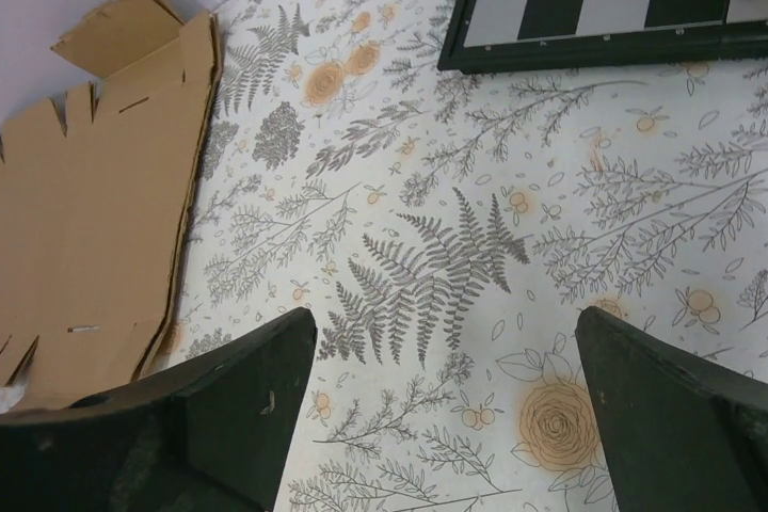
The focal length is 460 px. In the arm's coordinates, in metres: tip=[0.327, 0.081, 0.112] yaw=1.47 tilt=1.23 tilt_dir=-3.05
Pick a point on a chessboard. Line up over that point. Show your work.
Chessboard: pixel (508, 34)
Where the gripper would land: (546, 350)
Error right in the picture ≈ -0.004 m
Error up in the picture ≈ 0.185 m
Picture right, in the arm's axes = (cos(yaw), sin(yaw)) = (cos(1.47), sin(1.47)) = (0.101, 0.995)
Picture up, in the arm's axes = (-sin(yaw), cos(yaw)) = (-0.995, 0.101)
Move = error right × picture right + error up × picture up = -0.004 × (0.101, 0.995) + 0.185 × (-0.995, 0.101) = (-0.184, 0.015) m
New position = tip + move = (0.327, 0.081) + (-0.184, 0.015) = (0.143, 0.096) m
Distance to move = √((-0.184)² + 0.015²) = 0.185 m
Lined up to begin with (within 0.02 m)? 0.185 ≥ 0.02, so no
